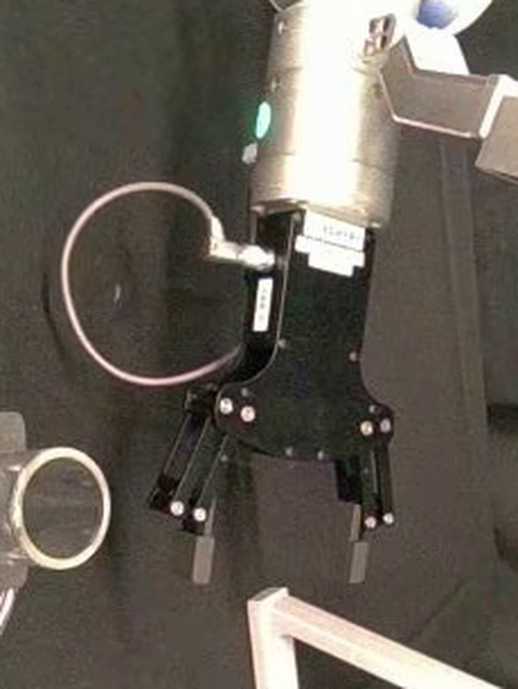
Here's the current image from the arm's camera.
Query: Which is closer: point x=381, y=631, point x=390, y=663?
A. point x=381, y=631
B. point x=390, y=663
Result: B. point x=390, y=663
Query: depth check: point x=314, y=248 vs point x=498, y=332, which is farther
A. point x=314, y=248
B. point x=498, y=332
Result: B. point x=498, y=332
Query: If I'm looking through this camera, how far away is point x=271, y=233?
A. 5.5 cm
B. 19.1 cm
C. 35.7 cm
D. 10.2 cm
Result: C. 35.7 cm
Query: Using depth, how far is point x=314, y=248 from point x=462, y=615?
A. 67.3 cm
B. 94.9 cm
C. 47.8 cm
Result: C. 47.8 cm
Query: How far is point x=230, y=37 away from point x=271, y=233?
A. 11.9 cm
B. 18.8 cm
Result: B. 18.8 cm
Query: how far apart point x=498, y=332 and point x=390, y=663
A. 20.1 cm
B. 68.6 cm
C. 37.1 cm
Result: C. 37.1 cm
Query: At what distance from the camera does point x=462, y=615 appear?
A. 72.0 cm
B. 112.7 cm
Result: A. 72.0 cm
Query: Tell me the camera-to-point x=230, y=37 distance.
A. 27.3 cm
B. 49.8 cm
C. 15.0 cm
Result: B. 49.8 cm
